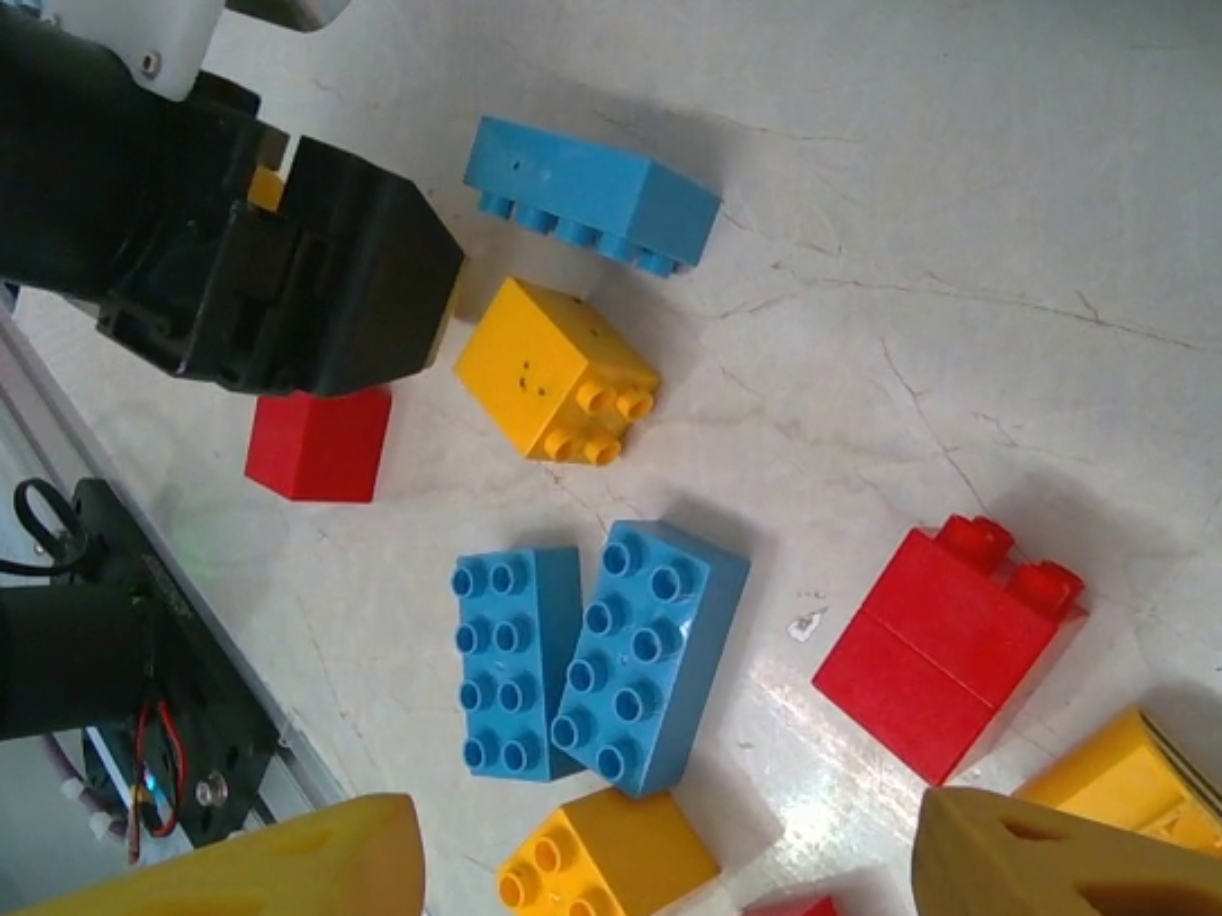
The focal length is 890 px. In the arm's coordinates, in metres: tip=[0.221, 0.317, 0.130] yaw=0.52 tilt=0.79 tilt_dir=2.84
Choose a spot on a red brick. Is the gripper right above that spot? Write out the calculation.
Red brick: at (948, 647)
Going straight down, the gripper lands at: (929, 724)
Error right in the picture ≈ 0.004 m
Error up in the picture ≈ 0.015 m
Picture right, in the arm's axes = (cos(yaw), sin(yaw)) = (cos(0.52), sin(0.52)) = (0.868, 0.497)
Picture up, in the arm's axes = (-sin(yaw), cos(yaw)) = (-0.497, 0.868)
Move = error right × picture right + error up × picture up = 0.004 × (0.868, 0.497) + 0.015 × (-0.497, 0.868) = (-0.004, 0.015) m
Goal = tip + move = (0.221, 0.317) + (-0.004, 0.015) = (0.217, 0.332) m
Length of the move = √((-0.004)² + 0.015²) = 0.016 m
Lined up (within 0.02 m)? 0.016 < 0.02, so yes
